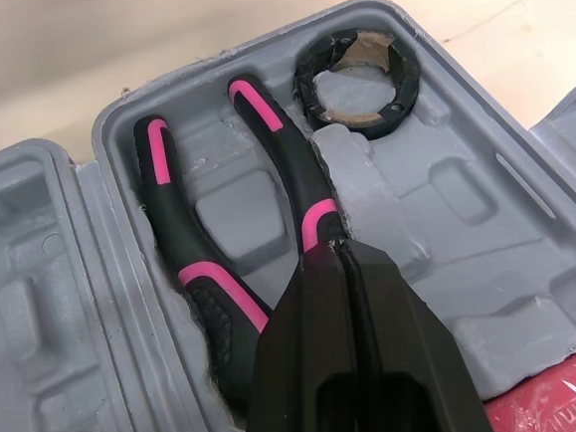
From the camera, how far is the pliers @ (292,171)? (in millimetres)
120 millimetres
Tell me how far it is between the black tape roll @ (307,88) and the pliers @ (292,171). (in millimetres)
38 millimetres
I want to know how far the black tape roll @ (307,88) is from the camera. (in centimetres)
13.9 centimetres
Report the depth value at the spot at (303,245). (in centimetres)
11.0 centimetres
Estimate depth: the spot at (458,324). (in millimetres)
102 millimetres
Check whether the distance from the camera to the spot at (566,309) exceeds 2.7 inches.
yes
